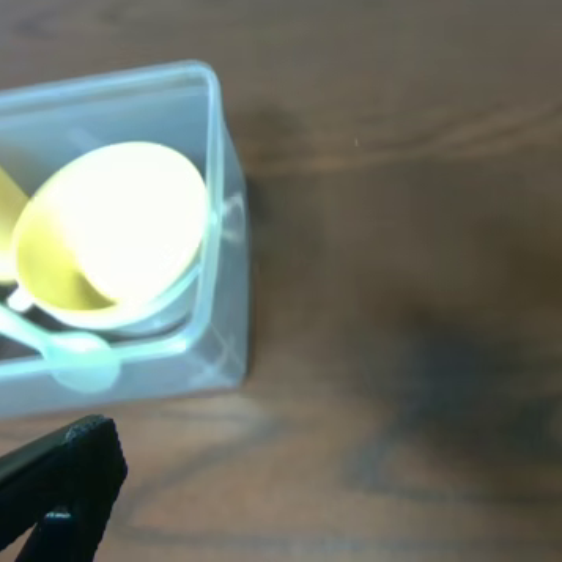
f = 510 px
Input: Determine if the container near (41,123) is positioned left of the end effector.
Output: Yes.
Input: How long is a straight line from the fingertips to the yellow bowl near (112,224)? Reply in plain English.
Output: That's about 28.2cm.
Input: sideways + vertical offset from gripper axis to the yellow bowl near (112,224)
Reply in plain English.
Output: Move the gripper 15.6cm to the left and 3.2cm down.
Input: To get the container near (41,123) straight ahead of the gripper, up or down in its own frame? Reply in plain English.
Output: In the tool frame, the vertical direction toward the container near (41,123) is up.
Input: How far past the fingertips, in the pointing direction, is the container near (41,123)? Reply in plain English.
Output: Approximately 25.7cm.
